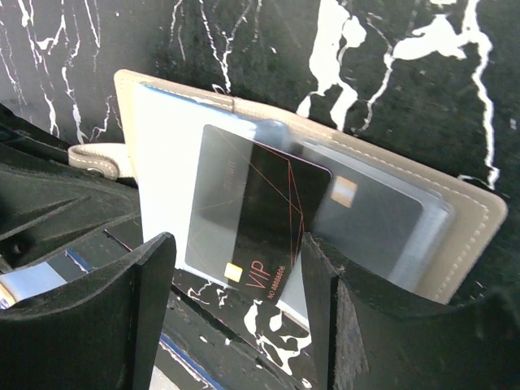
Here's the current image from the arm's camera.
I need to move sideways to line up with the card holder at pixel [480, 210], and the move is 7.9 cm to the right.
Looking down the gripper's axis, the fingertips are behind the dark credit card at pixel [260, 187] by 1.4 cm.
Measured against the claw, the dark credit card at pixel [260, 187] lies right.
